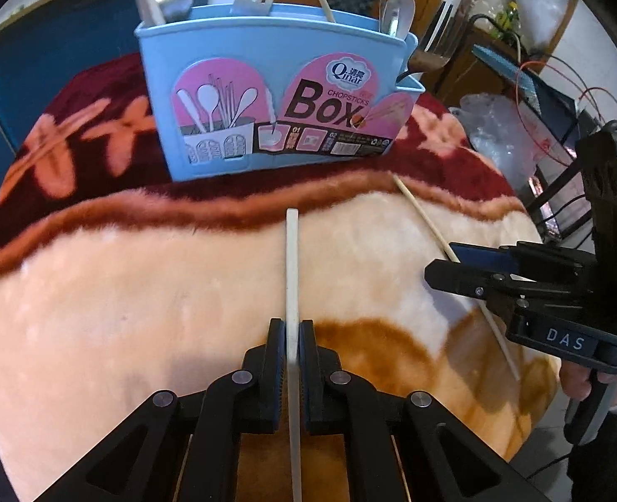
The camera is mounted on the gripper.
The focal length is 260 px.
Depth estimate for the surface at [306, 265], please. (in cm) A rough figure will do. Digits only.
Answer:
14
Work out how far the surface at [302, 450] is from the surface at [446, 272]. (in cm) A rough figure will do. Digits only.
Answer:
12
Measure how far the surface at [306, 265] and the surface at [212, 236] are from each other. (in cm) A rough figure will do. Digits only.
Answer:
5
What's nearer the camera in this picture, the surface at [386, 226] or the surface at [201, 251]?
Answer:
surface at [201, 251]
nearer the camera? the surface at [168, 268] or the surface at [302, 450]
Answer:
surface at [302, 450]
How much distance separates the camera from the surface at [212, 236]? (in cm) A rough figure will do. Digits only.
Answer:
14
Looking at this photo, what's the depth of the surface at [446, 272]? (in cm) A rough figure will do. Digits only.
Answer:
14
